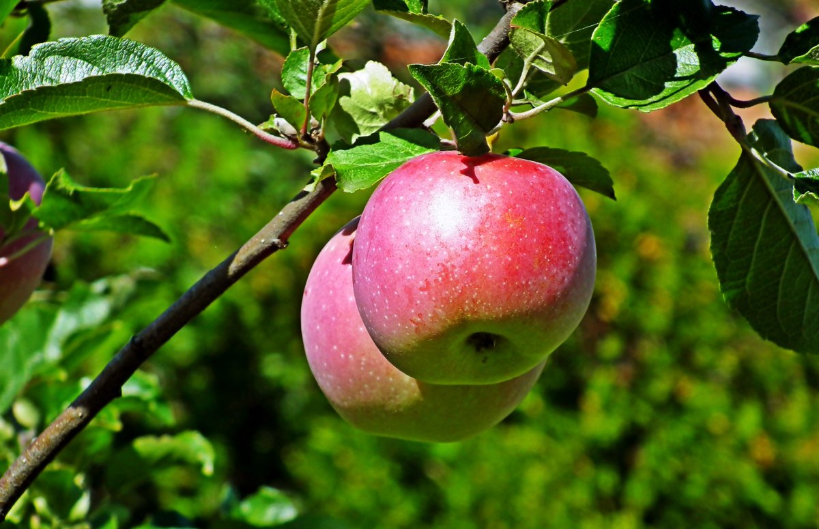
Operator: How far is the apple at [377, 376] away from the green leaf at [94, 207]?
A. 0.210 metres
B. 0.376 metres
C. 0.675 metres
D. 0.117 metres
Robot: D
Operator: How far is pixel [24, 65] away from pixel [686, 21]?
A. 0.092 metres
B. 0.186 metres
Robot: B
Operator: How far is pixel [372, 76] away from pixel [751, 138]?
A. 0.066 metres
B. 0.202 metres
C. 0.116 metres
D. 0.353 metres
Robot: C
Operator: What's the z-distance of the green leaf at [94, 207] from the camera?
A. 0.740 metres
B. 0.457 metres
Robot: B
Operator: Could you estimate how far the apple at [377, 376] is from the camera?
A. 0.232 metres
B. 0.071 metres
C. 0.418 metres
D. 0.129 metres
Robot: C
Operator: How far away does pixel [686, 21] sit from the point where this was shot?
A. 0.380 metres
B. 0.257 metres
C. 0.174 metres
D. 0.117 metres
Robot: A
